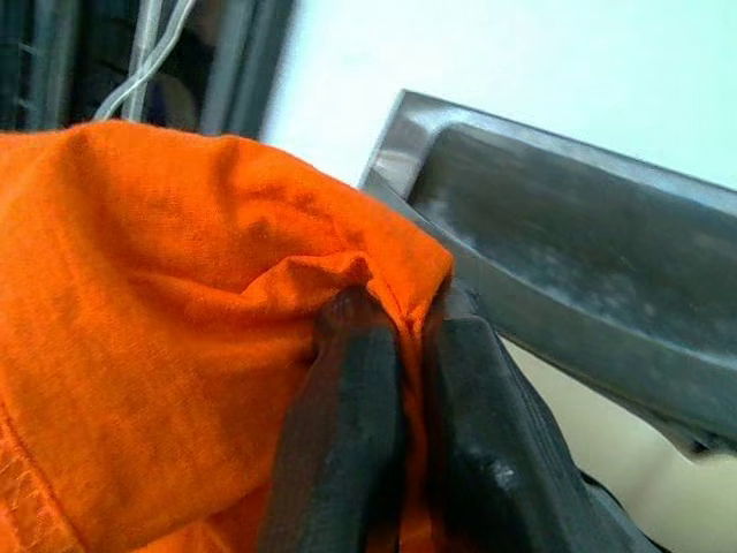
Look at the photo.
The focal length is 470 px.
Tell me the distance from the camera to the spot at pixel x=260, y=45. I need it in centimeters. 72.9
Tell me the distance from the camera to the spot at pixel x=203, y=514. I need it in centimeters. 7.5
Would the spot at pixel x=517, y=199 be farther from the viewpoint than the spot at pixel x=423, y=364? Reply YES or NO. YES
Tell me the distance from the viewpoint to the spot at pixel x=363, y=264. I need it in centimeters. 8.8
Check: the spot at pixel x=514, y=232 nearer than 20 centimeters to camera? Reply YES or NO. NO
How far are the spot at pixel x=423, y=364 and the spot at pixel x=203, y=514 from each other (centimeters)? 4.3
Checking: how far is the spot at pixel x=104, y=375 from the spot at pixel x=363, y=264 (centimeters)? 4.6
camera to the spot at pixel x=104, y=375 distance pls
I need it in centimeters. 7.0
